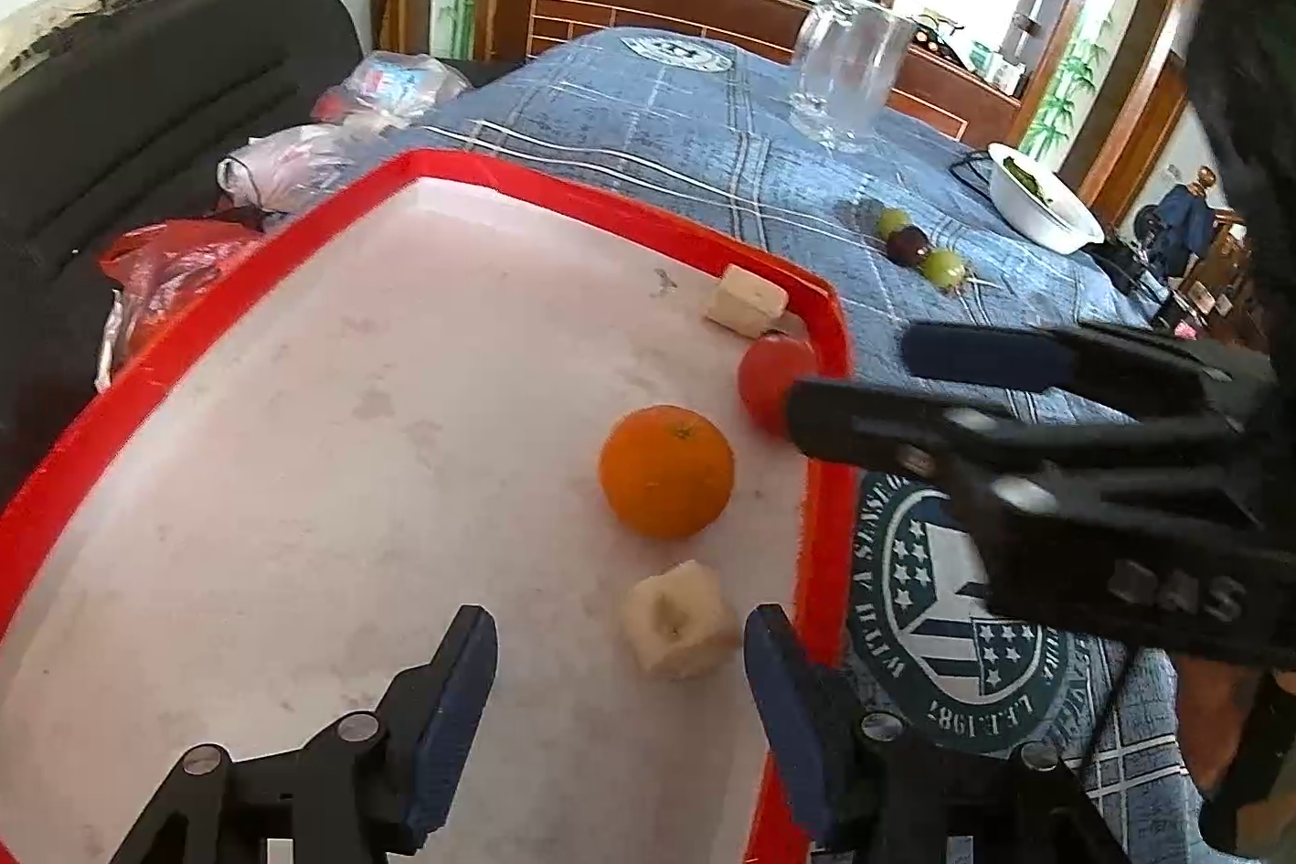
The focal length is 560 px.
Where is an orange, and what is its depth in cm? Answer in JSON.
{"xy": [664, 468], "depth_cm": 13.7}
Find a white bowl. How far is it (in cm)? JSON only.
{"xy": [1060, 224], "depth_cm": 36.2}
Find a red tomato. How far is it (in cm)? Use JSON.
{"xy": [776, 360], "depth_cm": 17.7}
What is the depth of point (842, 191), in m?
0.32
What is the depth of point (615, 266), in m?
0.23
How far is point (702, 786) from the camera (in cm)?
11.6
